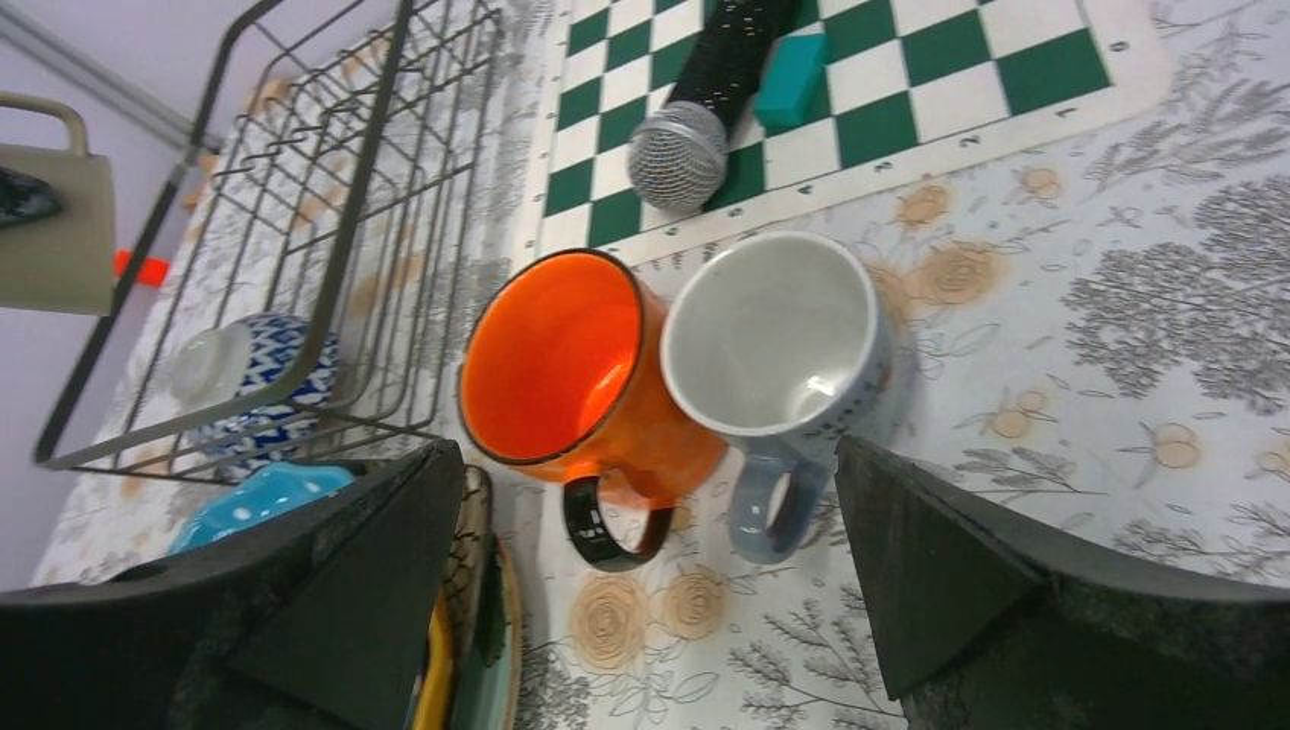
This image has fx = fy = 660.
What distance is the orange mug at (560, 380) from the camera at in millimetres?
308 mm
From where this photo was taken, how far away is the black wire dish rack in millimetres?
576 mm
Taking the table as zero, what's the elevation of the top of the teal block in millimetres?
16 mm
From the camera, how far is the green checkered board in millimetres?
315 mm
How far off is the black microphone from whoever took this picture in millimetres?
318 mm
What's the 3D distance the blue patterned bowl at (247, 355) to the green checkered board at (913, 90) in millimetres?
402 mm
